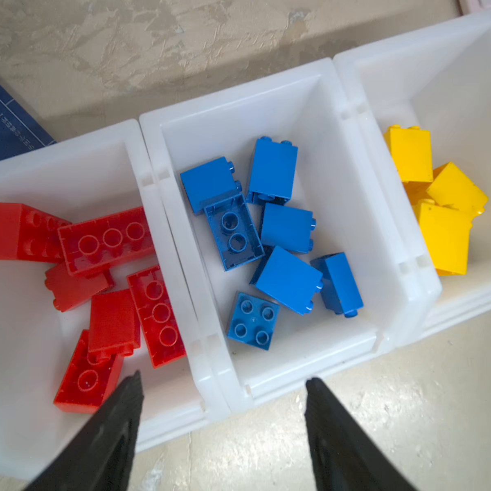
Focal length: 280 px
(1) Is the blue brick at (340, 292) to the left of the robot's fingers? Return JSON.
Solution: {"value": false}
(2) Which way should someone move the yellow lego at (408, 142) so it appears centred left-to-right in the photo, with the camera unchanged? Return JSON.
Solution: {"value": "left"}
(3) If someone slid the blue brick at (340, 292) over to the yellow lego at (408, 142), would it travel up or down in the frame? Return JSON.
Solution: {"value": "up"}
